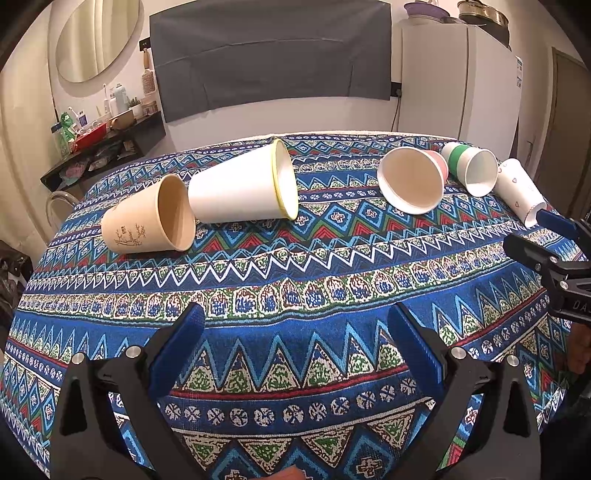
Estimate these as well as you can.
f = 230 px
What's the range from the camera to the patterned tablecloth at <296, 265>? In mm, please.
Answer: It's 183 mm away.
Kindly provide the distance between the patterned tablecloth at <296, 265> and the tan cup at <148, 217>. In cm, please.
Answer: roughly 12.8 cm
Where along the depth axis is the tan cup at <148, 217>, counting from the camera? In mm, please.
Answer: Looks like 156 mm.
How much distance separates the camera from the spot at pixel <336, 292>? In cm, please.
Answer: Approximately 16.1 cm.
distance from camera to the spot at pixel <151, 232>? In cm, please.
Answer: Close to 16.1 cm.
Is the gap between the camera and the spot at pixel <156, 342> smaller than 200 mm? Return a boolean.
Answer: True
